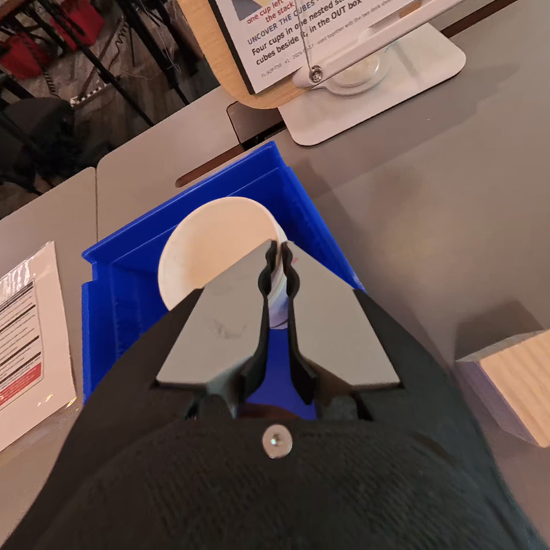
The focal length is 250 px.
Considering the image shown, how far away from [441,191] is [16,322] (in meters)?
0.618

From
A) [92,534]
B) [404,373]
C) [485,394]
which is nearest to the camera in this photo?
[92,534]

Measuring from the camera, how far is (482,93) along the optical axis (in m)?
0.272

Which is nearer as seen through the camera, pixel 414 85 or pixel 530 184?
pixel 530 184

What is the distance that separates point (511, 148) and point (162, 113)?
2198 mm

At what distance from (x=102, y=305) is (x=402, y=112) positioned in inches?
15.54

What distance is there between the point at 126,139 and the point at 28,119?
673mm

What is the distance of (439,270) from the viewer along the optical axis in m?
0.233

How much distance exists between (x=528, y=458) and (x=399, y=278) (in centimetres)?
15.3

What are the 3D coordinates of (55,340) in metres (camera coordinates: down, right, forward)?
(0.092, -0.307, 0.367)

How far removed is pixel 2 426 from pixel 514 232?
634 millimetres

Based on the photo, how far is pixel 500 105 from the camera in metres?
0.261

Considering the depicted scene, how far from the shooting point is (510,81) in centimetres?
26.6

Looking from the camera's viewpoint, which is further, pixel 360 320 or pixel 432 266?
pixel 432 266

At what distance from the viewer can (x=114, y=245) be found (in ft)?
0.818

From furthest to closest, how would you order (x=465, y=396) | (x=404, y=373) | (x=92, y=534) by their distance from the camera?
(x=465, y=396)
(x=404, y=373)
(x=92, y=534)

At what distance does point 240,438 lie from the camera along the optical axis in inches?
2.03

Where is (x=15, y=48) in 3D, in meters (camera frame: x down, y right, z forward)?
(-2.456, -2.791, 2.705)

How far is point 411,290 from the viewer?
0.236 m

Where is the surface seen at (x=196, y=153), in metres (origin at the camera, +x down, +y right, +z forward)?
(-0.195, -0.124, 0.400)

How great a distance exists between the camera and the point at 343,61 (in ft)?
0.661

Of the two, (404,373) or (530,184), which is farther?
(530,184)

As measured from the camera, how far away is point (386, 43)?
200 mm
